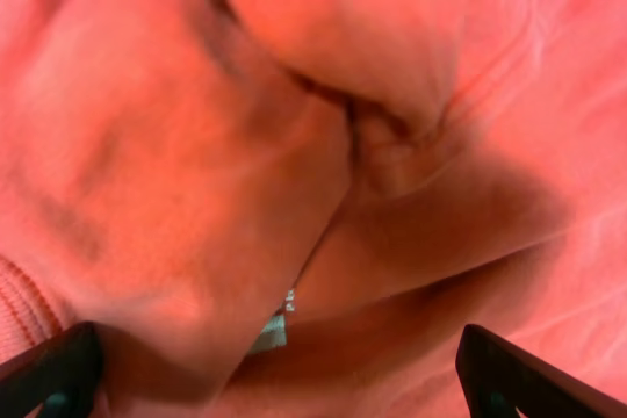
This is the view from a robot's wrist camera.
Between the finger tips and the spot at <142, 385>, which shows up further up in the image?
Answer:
the finger tips
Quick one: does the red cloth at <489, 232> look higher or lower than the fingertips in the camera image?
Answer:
higher
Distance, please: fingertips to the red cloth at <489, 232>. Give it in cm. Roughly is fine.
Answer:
9 cm
